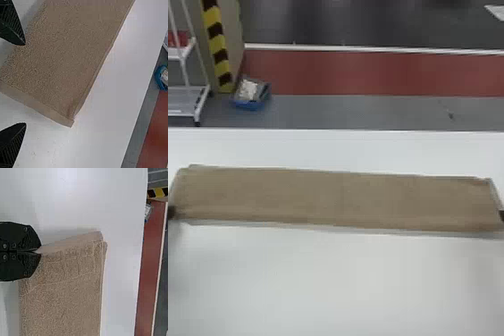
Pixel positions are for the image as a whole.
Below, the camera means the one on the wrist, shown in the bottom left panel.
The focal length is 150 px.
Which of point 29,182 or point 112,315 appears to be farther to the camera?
point 112,315

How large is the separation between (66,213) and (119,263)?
17.8cm

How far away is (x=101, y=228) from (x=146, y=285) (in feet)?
8.171

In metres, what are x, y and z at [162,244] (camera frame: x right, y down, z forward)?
(1.422, -0.132, 2.662)

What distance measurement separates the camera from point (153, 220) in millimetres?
2268

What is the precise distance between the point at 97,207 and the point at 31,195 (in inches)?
4.73

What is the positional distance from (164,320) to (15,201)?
4211 mm

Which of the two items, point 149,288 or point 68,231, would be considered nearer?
point 68,231

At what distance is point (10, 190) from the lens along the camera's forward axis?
0.180 meters

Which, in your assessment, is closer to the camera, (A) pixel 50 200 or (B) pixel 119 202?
(A) pixel 50 200

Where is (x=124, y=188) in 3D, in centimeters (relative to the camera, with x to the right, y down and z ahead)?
(8.6, -13.5, 31.7)

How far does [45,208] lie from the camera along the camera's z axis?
213 mm

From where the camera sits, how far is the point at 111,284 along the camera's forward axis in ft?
1.124

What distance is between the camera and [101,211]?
0.285 meters

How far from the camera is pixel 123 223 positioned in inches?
13.16

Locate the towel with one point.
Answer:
[61, 301]

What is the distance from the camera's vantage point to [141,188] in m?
0.358

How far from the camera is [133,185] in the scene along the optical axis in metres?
0.338
